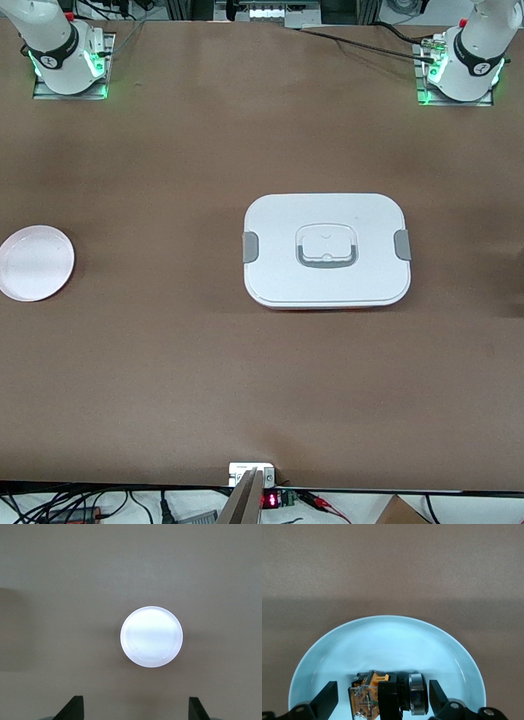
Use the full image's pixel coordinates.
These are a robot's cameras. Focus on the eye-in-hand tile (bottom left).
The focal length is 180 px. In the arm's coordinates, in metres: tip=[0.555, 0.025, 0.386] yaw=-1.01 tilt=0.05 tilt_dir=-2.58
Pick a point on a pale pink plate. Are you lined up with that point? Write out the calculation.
Pale pink plate: pixel (151, 636)
Where the gripper would land: (144, 635)
Error right in the image ≈ 0.021 m
Error up in the image ≈ -0.005 m
Image right, in the arm's axes = (cos(yaw), sin(yaw)) = (cos(-1.01), sin(-1.01)) = (0.532, -0.847)
Image up, in the arm's axes = (-sin(yaw), cos(yaw)) = (0.847, 0.532)
Move = error right × image right + error up × image up = 0.021 × (0.532, -0.847) + (-0.005) × (0.847, 0.532) = (0.007, -0.020) m
New position = tip + move = (0.555, 0.025) + (0.007, -0.020) = (0.562, 0.005) m
Distance to move = √(0.007² + (-0.020)²) = 0.021 m
Lined up (within 0.02 m)? 0.021 ≥ 0.02, so no
